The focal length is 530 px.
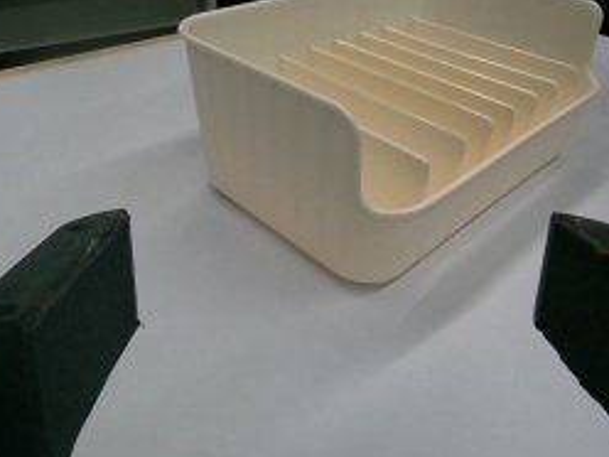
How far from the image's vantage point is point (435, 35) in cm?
37.1

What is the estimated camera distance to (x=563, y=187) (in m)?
0.332

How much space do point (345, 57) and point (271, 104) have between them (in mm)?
127

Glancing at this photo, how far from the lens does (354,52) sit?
1.059ft

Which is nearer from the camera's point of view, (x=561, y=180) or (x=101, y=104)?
(x=561, y=180)

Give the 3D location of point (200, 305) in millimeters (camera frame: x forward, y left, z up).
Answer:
(238, 47, -34)

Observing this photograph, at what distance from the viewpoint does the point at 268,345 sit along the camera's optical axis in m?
0.224

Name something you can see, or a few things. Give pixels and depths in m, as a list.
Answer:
- tray [305,148]: 0.221 m

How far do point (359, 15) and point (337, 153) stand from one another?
0.176m

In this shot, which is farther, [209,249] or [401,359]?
[209,249]

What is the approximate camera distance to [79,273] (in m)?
0.073

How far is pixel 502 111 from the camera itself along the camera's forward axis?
271 mm

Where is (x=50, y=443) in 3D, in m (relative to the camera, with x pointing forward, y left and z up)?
(0.066, 0.032, -0.027)

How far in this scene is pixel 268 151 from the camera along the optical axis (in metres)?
0.241

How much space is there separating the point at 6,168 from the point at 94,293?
279 millimetres

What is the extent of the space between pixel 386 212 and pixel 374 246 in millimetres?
21

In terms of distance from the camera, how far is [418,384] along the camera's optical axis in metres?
0.214

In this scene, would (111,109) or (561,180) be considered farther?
(111,109)
